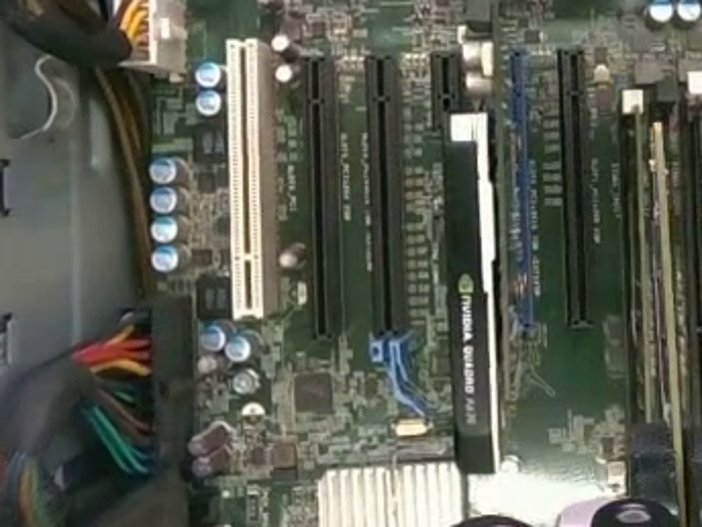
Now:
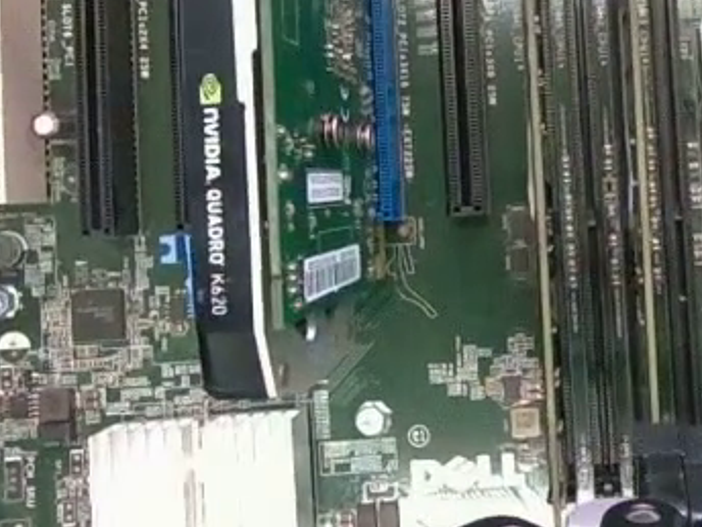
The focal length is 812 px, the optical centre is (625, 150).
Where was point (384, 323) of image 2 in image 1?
[518, 400]
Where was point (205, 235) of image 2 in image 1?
[461, 373]
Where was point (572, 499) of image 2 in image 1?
hidden
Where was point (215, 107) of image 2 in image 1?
[469, 294]
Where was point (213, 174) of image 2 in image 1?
[467, 336]
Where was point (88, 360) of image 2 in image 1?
[306, 424]
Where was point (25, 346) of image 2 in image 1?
[261, 413]
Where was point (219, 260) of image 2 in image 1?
[471, 390]
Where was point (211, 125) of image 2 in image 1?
[466, 306]
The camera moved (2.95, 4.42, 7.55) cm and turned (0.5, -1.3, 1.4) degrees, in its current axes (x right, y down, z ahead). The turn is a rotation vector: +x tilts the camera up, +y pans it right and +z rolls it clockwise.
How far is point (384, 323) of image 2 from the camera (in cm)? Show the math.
In image 1: (518, 400)
Lens distortion: small
Corrected for the turn = (518, 400) rotated by (-0.5, 1.3, -1.4) degrees = (543, 409)
Parallax in x = 543 - 384 = 159 px
Pixels from centre = 543 - 625 = -82 px
Depth = (focal length * move right - pixels from centre * move ahead) / parallax = (812 * 2.95 - (-82) * 7.55) / 159 = (2395.4 - (-619.1)) / 159 = 3014.5 / 159 = 19.0 cm
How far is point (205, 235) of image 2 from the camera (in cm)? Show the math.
In image 1: (461, 373)
Lens distortion: small
Corrected for the turn = (461, 373) rotated by (-0.5, 1.3, -1.4) degrees = (485, 383)
Parallax in x = 485 - 205 = 280 px
Pixels from centre = 485 - 625 = -140 px
Depth = (focal length * move right - pixels from centre * move ahead) / parallax = (812 * 2.95 - (-140) * 7.55) / 280 = (2395.4 - (-1057)) / 280 = 3452.4 / 280 = 12.3 cm
